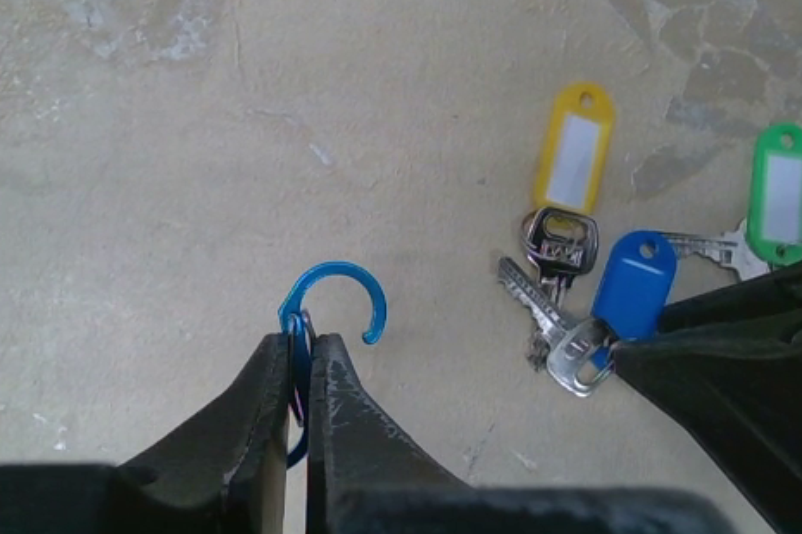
width of the yellow-tagged key at (576, 145) (mm) = 21
breadth of the blue-tagged key at (640, 267) (mm) = 22
the yellow-tagged key at (576, 145) measured length (mm) = 42
est. length of the blue-tagged key at (640, 267) (mm) = 37
